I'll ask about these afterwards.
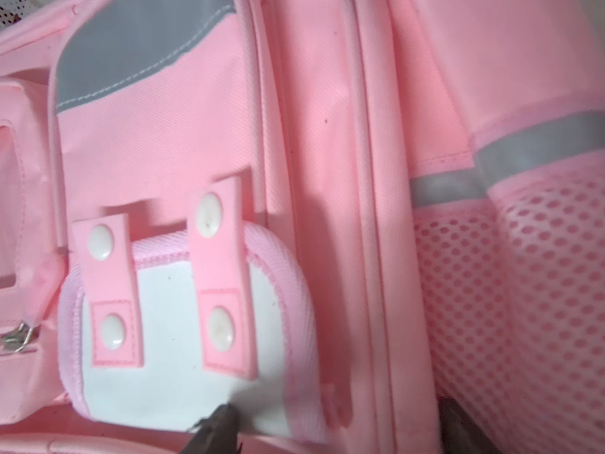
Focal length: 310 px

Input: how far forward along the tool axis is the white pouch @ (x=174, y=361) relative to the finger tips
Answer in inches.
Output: 0.7 inches
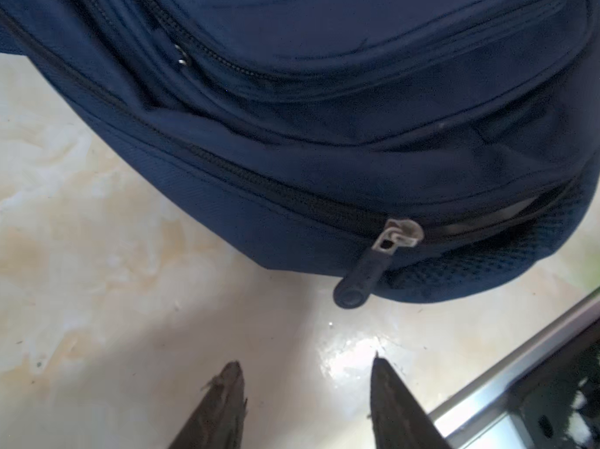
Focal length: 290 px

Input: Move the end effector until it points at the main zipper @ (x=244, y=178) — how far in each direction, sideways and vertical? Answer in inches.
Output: left: 0.9 inches and up: 2.0 inches
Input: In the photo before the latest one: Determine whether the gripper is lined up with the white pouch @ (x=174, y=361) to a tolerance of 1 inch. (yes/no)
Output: no
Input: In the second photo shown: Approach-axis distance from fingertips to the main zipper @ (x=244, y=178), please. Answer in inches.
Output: 1.9 inches
